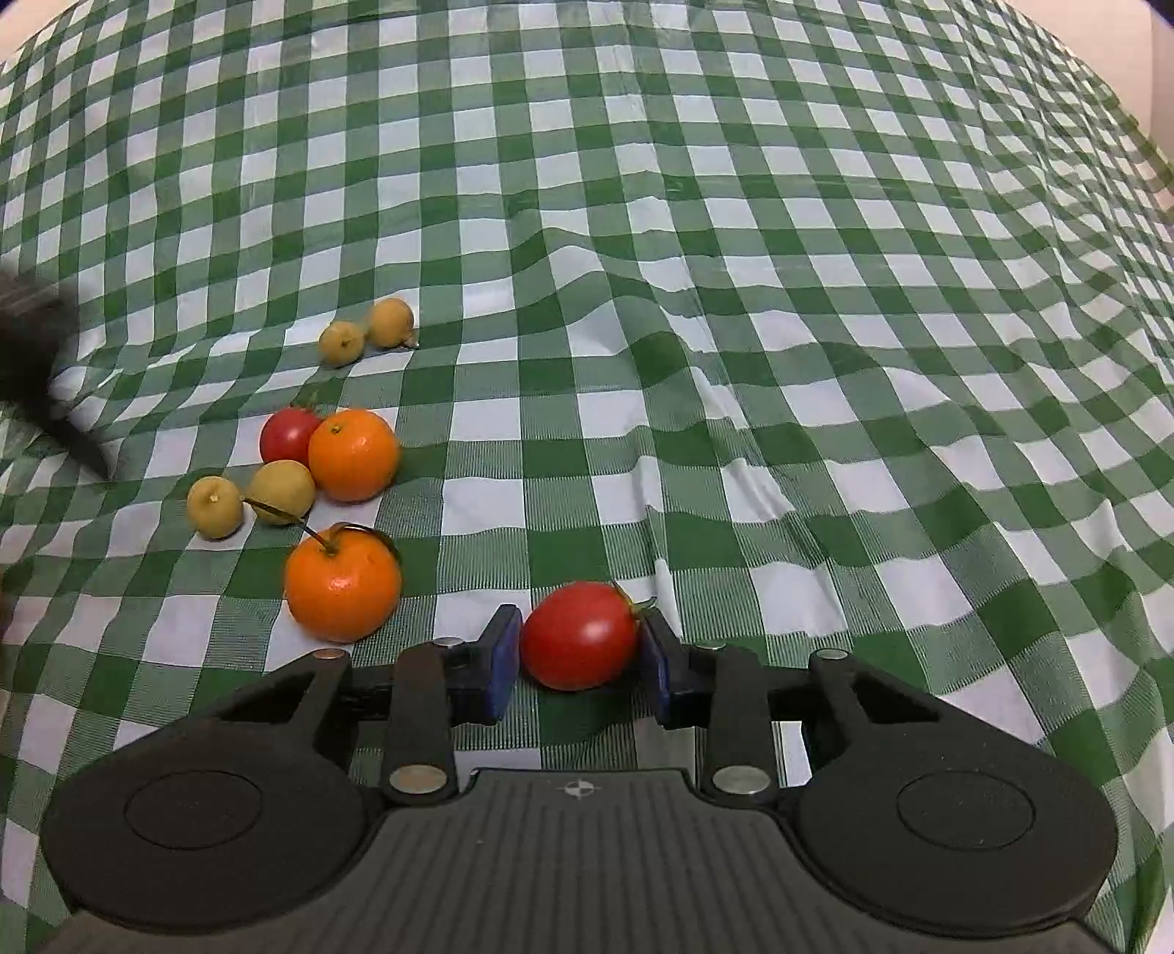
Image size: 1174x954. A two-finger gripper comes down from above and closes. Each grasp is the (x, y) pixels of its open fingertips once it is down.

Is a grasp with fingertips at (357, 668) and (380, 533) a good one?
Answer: Yes

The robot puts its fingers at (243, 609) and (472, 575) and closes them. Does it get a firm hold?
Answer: Yes

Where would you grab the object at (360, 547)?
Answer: [[273, 641], [431, 548]]

